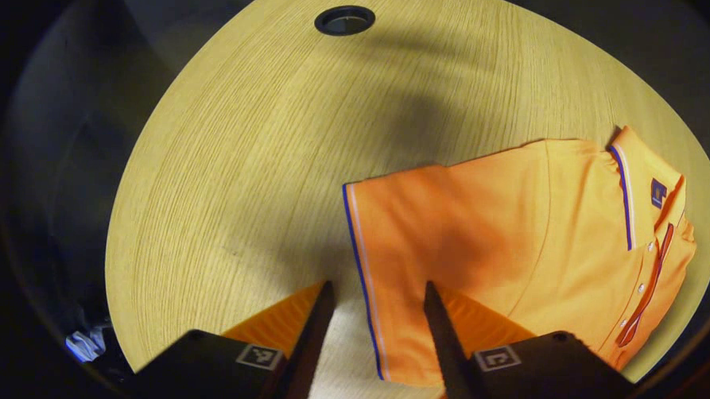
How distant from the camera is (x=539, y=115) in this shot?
0.479ft

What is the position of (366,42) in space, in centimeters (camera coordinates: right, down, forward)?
(0.6, -14.4, 17.0)

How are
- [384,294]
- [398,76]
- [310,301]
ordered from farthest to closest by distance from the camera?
[398,76]
[384,294]
[310,301]

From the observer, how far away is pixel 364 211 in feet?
0.492

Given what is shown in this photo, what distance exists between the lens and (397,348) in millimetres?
134

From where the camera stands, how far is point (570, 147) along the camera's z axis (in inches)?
5.42

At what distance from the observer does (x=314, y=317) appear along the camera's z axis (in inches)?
4.17

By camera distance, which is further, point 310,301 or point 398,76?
point 398,76

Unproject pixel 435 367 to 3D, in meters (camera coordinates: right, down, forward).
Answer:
(0.048, 0.127, 0.126)

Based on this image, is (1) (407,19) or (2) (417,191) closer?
(2) (417,191)

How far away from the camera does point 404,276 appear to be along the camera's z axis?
5.60 inches

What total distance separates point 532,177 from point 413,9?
8.09 inches

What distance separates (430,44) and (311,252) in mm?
199

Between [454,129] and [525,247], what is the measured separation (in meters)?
0.100

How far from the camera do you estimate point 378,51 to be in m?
0.167

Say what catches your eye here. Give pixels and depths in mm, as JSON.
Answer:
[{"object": "wooden table", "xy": [251, 156], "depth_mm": 163}, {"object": "orange polo shirt", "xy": [506, 242], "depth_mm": 137}]

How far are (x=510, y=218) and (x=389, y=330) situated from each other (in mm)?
109

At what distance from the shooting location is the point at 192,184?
0.164 m
